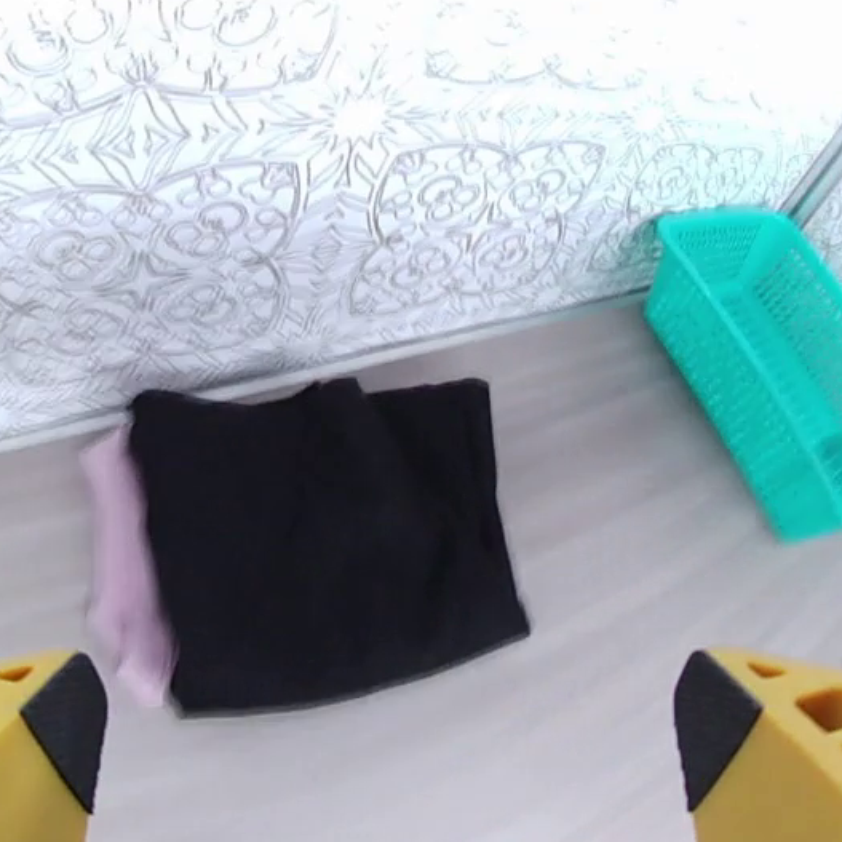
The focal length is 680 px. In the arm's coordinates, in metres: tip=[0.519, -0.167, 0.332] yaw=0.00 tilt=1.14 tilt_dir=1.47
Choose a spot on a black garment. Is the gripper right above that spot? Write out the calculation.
Black garment: at (331, 558)
Where the gripper would land: (249, 785)
Offset right in the picture: about 0.036 m
Offset up in the picture: about 0.132 m
Picture right, in the arm's axes = (cos(yaw), sin(yaw)) = (cos(0.00), sin(0.00)) = (1.000, 0.000)
Picture up, in the arm's axes = (-sin(yaw), cos(yaw)) = (0.000, 1.000)
Move = offset right * picture right + offset up * picture up = 0.036 * (1.000, 0.000) + 0.132 * (0.000, 1.000) = (0.036, 0.132) m
Goal = tip + move = (0.519, -0.167) + (0.036, 0.132) = (0.555, -0.035) m
Length of the move = sqrt(0.036^2 + 0.132^2) = 0.137 m
Lined up (within 0.02 m)? 0.137 >= 0.02, so no
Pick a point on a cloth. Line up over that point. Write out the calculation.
Cloth: at (127, 619)
Where the gripper would land: (249, 785)
Offset right in the picture: about -0.083 m
Offset up in the picture: about 0.097 m
Picture right, in the arm's axes = (cos(yaw), sin(yaw)) = (cos(0.00), sin(0.00)) = (1.000, 0.000)
Picture up, in the arm's axes = (-sin(yaw), cos(yaw)) = (0.000, 1.000)
Move = offset right * picture right + offset up * picture up = -0.083 * (1.000, 0.000) + 0.097 * (0.000, 1.000) = (-0.083, 0.097) m
Goal = tip + move = (0.519, -0.167) + (-0.083, 0.097) = (0.436, -0.070) m
Length of the move = sqrt((-0.083)^2 + 0.097^2) = 0.128 m
Lined up before the move (within 0.02 m)? 0.128 >= 0.02, so no
